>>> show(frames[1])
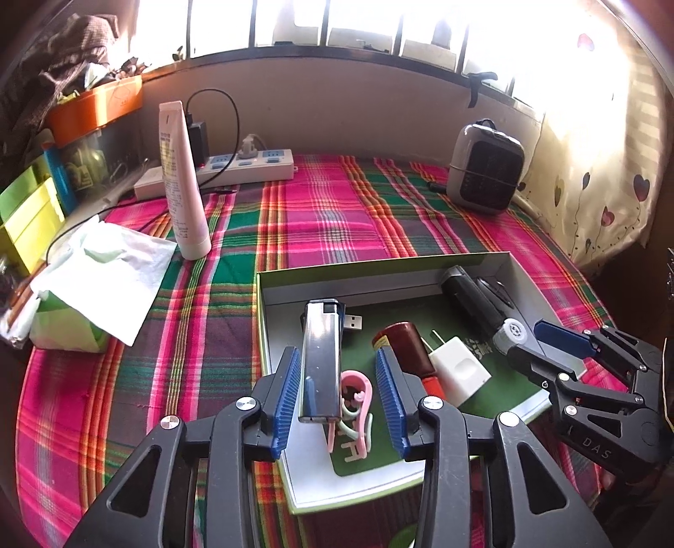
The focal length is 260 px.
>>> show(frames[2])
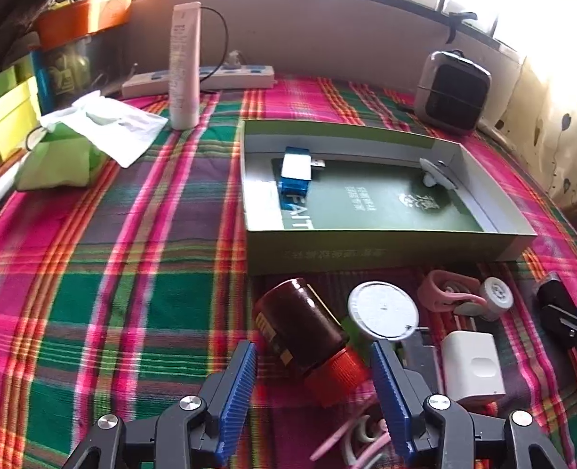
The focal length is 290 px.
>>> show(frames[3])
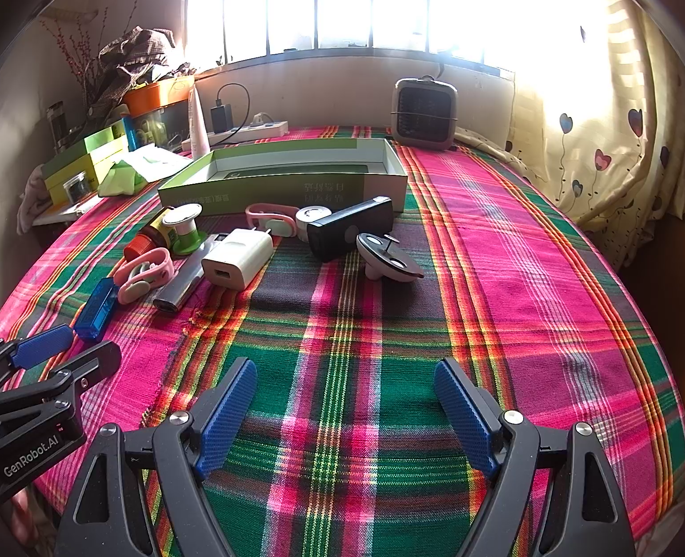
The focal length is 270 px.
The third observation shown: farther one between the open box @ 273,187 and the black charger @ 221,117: the black charger
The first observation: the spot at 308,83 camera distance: 0.38 meters
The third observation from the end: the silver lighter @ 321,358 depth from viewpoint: 0.14 meters
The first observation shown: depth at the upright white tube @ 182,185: 0.17 meters
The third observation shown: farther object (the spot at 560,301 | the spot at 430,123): the spot at 430,123
